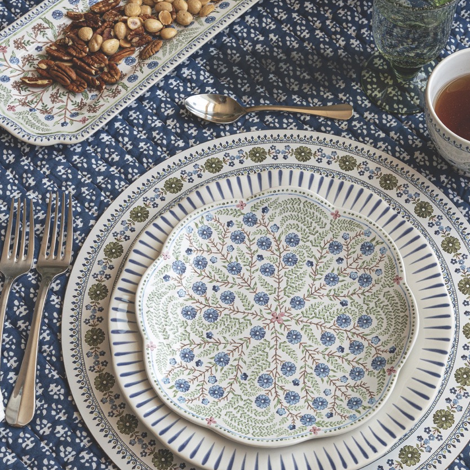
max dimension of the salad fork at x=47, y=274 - 20 centimetres.
